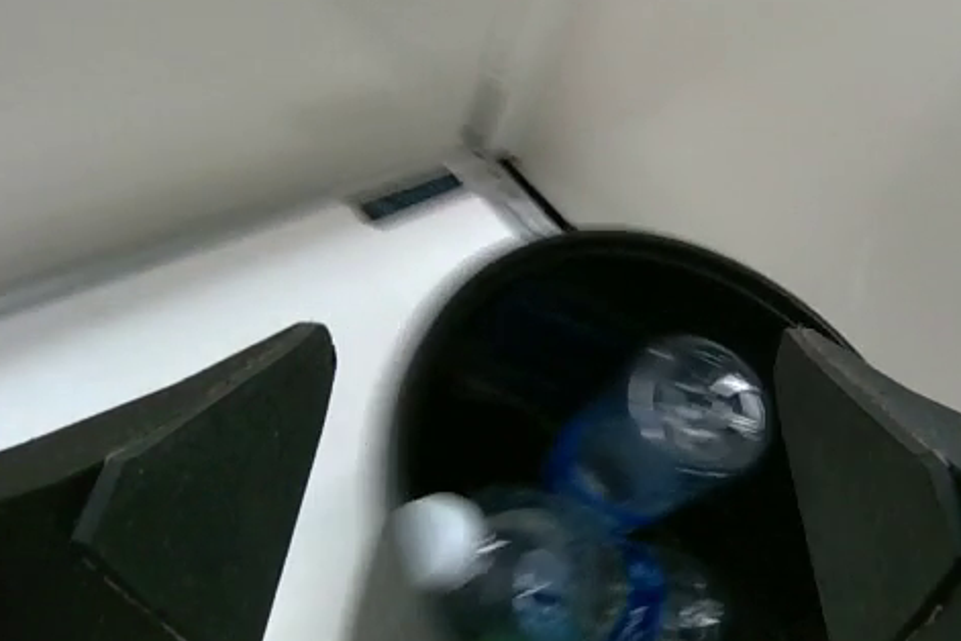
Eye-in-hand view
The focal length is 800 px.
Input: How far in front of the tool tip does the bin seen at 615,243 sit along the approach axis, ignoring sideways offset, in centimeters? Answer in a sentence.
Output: The bin seen at 615,243 lies ahead of the gripper tips, along the gripper axis, by 15.2 centimeters.
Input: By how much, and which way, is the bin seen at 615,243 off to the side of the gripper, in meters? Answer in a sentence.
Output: To line the gripper up with the bin seen at 615,243, it needs to move 0.021 meters to the right.
